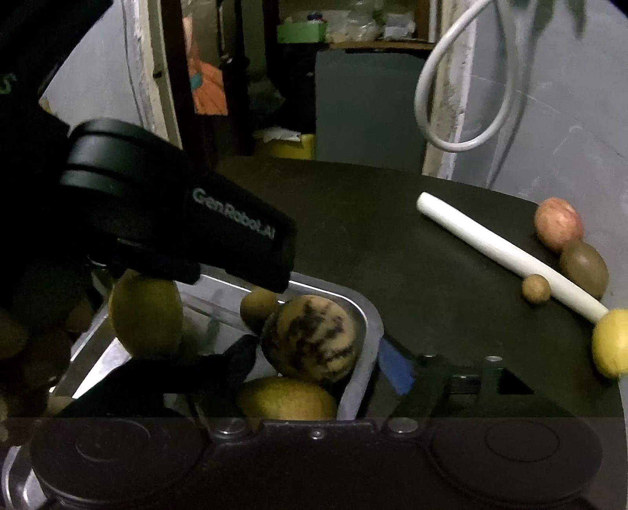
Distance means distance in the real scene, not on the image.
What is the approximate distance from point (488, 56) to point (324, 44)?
1.383 metres

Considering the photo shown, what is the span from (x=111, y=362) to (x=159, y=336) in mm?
71

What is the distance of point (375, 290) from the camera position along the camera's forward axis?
9.15 inches

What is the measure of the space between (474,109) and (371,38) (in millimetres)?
1334

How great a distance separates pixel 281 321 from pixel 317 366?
0.030 meters

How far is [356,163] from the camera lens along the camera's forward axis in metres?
1.043

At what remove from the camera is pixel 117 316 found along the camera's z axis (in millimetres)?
149

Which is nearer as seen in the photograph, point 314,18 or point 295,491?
point 295,491

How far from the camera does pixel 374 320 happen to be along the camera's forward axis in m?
0.193

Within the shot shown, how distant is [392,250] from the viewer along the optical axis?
265mm

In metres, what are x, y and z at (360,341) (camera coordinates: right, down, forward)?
(0.027, 0.047, 0.187)

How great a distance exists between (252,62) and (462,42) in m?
1.446

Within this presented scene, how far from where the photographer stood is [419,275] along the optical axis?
0.797 feet

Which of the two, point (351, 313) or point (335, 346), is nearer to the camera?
point (335, 346)

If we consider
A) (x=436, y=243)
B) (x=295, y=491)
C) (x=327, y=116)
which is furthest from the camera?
(x=327, y=116)

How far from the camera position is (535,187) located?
1.215ft

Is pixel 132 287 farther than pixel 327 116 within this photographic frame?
No

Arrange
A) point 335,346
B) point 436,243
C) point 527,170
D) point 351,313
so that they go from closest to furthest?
point 335,346, point 351,313, point 436,243, point 527,170

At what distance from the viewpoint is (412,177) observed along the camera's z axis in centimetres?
36.3

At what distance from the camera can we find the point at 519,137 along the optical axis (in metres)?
0.417

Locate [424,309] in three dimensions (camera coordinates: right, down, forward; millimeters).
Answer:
(82, 31, 218)

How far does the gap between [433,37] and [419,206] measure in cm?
160.7

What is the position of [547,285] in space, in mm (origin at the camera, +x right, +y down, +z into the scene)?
(201, 13, 201)
